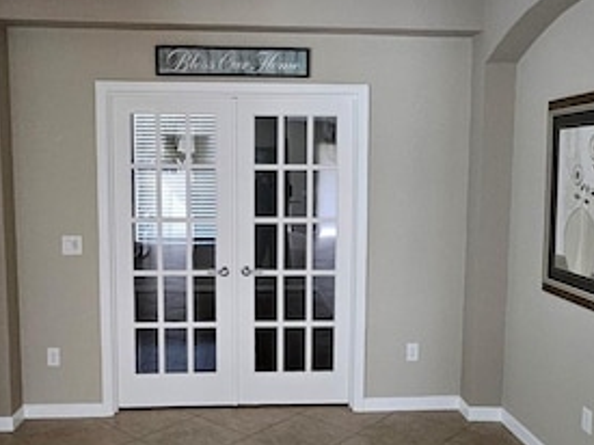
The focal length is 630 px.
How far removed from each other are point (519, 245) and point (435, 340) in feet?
2.64

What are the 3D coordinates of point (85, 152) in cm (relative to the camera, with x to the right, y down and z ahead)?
(-122, -40, 361)

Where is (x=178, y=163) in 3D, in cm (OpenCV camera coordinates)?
(-70, -35, 370)

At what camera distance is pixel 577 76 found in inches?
117

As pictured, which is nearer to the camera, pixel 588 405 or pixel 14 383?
pixel 588 405

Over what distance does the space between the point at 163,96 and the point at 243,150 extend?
554 millimetres

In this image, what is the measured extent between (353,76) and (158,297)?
1753 mm

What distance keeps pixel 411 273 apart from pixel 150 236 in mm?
1603

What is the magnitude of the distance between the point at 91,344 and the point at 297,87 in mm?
1949

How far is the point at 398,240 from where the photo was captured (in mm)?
3830

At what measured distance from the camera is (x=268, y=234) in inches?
150

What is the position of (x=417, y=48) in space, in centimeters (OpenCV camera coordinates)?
(71, -102, 374)

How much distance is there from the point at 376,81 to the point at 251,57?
2.46 ft

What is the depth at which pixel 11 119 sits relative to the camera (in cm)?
356

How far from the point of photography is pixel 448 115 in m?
3.79

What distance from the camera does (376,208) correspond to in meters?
3.79

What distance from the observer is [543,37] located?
328 centimetres

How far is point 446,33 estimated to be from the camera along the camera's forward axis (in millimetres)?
3651

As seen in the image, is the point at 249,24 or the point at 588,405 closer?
the point at 588,405

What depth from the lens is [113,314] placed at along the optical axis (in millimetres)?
3713

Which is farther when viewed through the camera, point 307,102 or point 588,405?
point 307,102
